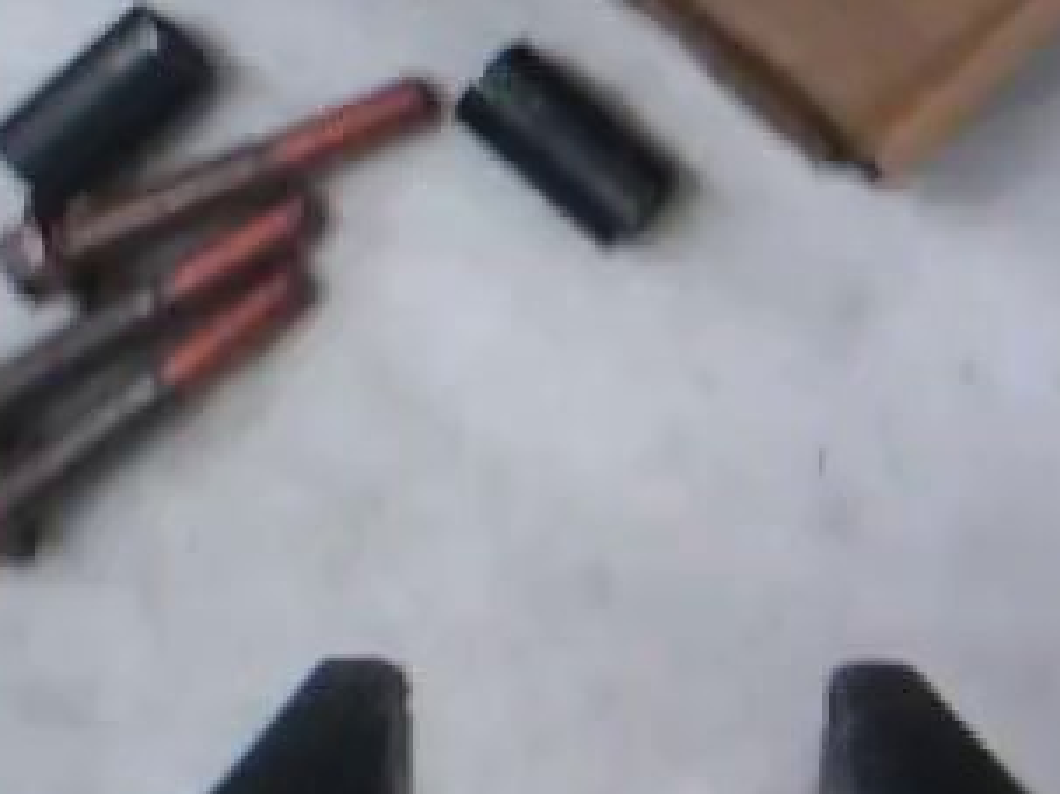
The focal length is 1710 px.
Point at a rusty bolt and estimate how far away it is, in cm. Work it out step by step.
Pixel: (57, 253)
Endpoints: (4, 273), (429, 84)
Size in pixels = √((429 − 4)² + (273 − 84)²) = 465 px
Real size ≈ 7.4 cm
Distance = focal length × real size / size in pixels = 1710 × 7.4 / 465 = 27.2 cm
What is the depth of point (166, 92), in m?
0.27
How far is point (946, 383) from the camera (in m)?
0.27
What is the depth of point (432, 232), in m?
0.28
